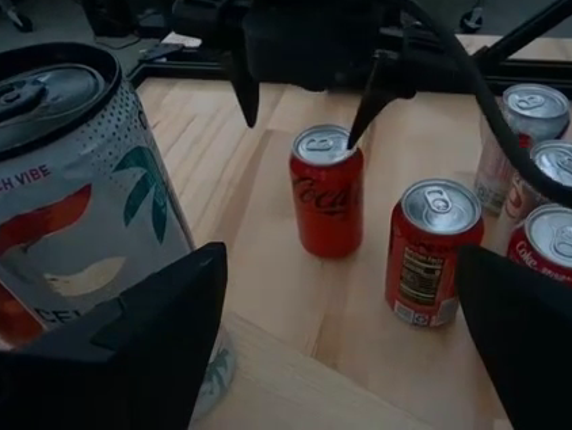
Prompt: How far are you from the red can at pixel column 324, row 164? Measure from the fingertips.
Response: 234 millimeters

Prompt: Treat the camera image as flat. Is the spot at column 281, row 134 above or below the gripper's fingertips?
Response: above

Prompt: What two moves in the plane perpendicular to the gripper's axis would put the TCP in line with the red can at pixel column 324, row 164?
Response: right 4 millimeters; down 43 millimeters

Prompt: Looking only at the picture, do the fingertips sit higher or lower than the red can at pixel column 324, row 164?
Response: lower

